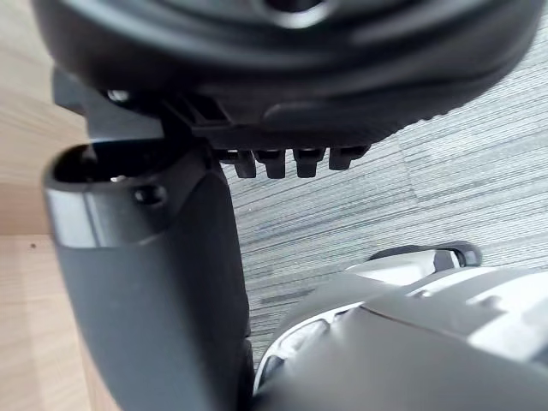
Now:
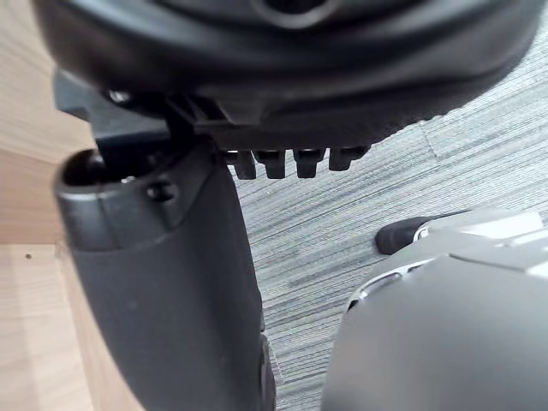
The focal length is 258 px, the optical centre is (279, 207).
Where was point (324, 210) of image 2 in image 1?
[300, 234]
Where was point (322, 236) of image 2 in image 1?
[296, 260]
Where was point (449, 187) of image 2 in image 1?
[424, 231]
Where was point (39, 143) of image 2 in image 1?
[22, 170]
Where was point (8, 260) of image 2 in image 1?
[14, 250]
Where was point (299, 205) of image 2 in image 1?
[277, 226]
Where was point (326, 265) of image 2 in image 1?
[297, 288]
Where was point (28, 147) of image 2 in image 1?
[13, 174]
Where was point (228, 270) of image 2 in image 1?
on the gripper
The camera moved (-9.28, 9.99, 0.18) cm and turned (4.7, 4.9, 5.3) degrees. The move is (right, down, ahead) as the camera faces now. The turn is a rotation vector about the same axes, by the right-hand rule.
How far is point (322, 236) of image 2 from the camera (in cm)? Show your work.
In image 1: (296, 260)
Lens distortion: small
With the camera's turn undone = (296, 260) rotated by (-4.7, -4.9, -5.3) degrees = (280, 281)
Disparity in y = 281 - 236 = 45 px
Pixels from centre = 281 - 207 = 74 px
Depth = (focal length × move down - pixels from centre × move ahead) / disparity = (258 × 9.99 - 74 × 0.18) / 45 = (2577.42 - 13.32) / 45 = 2564.1 / 45 = 57.0 cm
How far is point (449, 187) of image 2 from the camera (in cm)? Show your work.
In image 1: (424, 231)
Lens distortion: small
With the camera's turn undone = (424, 231) rotated by (-4.7, -4.9, -5.3) degrees = (400, 239)
Disparity in y = 239 - 187 = 52 px
Pixels from centre = 239 - 207 = 32 px
Depth = (focal length × move down - pixels from centre × move ahead) / disparity = (258 × 9.99 - 32 × 0.18) / 52 = (2577.42 - 5.76) / 52 = 2571.66 / 52 = 49.5 cm
